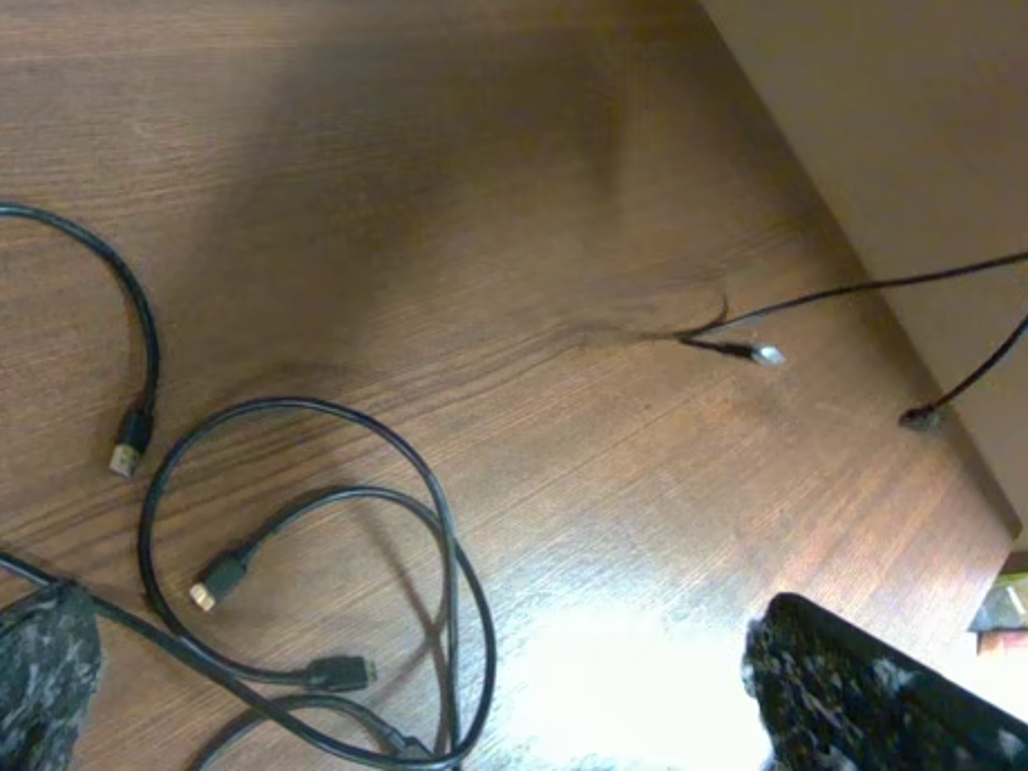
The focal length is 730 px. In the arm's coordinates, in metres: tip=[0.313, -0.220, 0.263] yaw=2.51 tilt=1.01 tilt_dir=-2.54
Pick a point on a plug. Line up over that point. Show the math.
Plug: pixel (338, 673)
Where the gripper would land: (138, 700)
Error right in the picture ~ 0.091 m
Error up in the picture ~ 0.016 m
Picture right, in the arm's axes = (cos(yaw), sin(yaw)) = (cos(2.51), sin(2.51)) = (-0.807, 0.590)
Picture up, in the arm's axes = (-sin(yaw), cos(yaw)) = (-0.590, -0.807)
Move = error right * picture right + error up * picture up = 0.091 * (-0.807, 0.590) + 0.016 * (-0.590, -0.807) = (-0.083, 0.041) m
Target = tip + move = (0.313, -0.220) + (-0.083, 0.041) = (0.230, -0.179) m
Length of the move = sqrt((-0.083)**2 + 0.041**2) = 0.093 m
Lined up before the move (within 0.02 m)? 0.093 >= 0.02, so no
